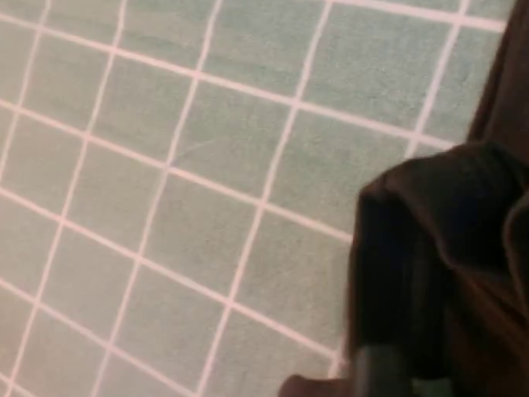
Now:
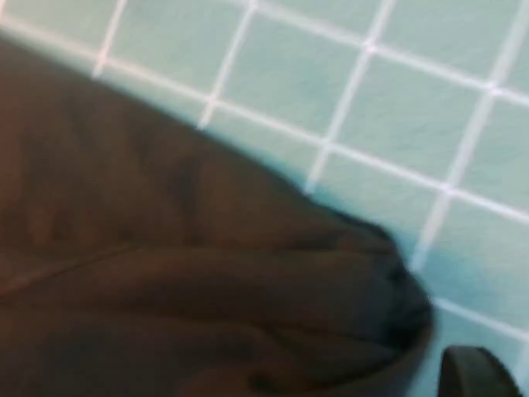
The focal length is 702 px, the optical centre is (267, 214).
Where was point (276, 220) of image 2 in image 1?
out of view
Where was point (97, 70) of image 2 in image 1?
out of view
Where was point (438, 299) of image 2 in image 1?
out of view
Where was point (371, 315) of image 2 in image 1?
out of view
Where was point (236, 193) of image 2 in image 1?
out of view
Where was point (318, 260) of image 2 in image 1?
out of view
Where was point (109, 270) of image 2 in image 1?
out of view
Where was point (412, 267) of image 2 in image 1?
out of view
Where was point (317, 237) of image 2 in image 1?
out of view
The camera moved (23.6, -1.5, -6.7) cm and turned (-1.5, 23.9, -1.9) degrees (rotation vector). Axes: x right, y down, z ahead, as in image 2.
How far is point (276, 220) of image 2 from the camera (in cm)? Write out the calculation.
Match in image 1: out of view, so can't triangulate
Depth ≈ 25.4 cm
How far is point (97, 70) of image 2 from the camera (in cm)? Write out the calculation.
Match in image 1: out of view, so can't triangulate
Depth ≈ 27.3 cm
